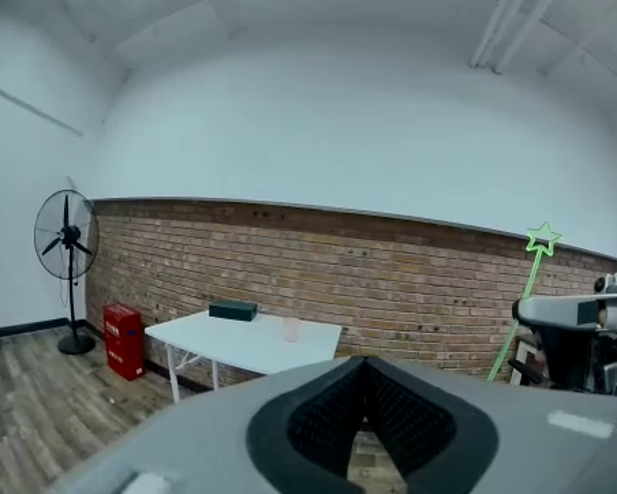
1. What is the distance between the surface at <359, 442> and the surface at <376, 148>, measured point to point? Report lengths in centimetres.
Somewhere around 185 centimetres.
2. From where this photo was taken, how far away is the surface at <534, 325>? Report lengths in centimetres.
Estimated at 11 centimetres.
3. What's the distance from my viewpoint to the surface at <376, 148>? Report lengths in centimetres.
Roughly 108 centimetres.
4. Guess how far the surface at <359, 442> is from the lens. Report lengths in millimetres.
I'd say 982 millimetres.
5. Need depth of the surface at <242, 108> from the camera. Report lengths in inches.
Roughly 52 inches.
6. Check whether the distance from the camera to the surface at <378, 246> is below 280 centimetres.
yes
